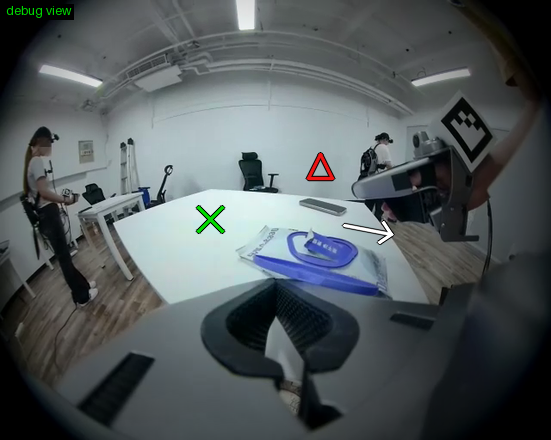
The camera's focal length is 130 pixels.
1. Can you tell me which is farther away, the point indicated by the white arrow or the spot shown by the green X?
The point indicated by the white arrow.
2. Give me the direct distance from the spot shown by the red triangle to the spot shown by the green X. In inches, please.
115.2 inches.
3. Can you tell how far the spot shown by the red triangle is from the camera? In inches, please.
107.3 inches.
